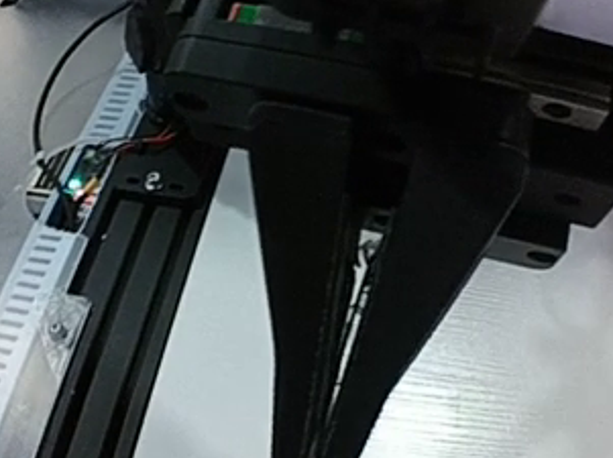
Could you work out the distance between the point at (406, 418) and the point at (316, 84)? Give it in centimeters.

Roughly 33.8 centimeters.

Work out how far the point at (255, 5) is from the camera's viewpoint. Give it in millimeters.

Roughly 133 millimeters.

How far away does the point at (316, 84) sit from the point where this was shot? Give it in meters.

Depth: 0.123 meters.

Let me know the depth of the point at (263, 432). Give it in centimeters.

Around 41.4 centimeters.

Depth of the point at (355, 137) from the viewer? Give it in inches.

I'd estimate 4.9 inches.

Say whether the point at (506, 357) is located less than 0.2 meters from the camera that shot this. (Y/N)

N

